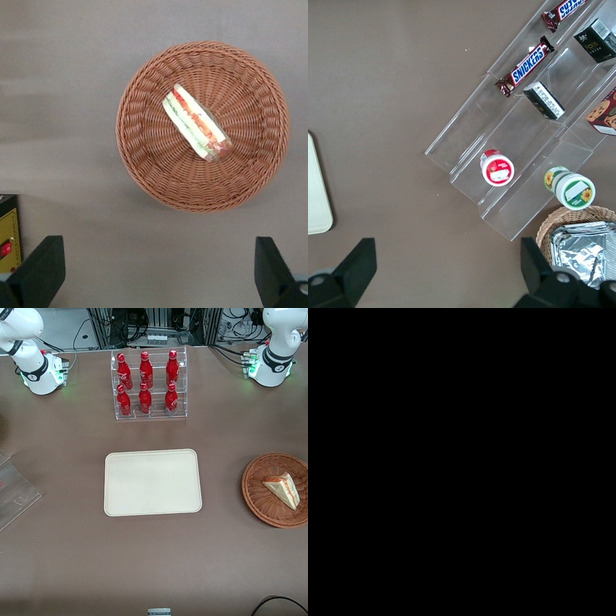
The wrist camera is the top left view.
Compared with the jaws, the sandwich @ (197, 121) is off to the right.
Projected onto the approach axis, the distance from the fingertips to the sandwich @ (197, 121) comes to 345 millimeters.
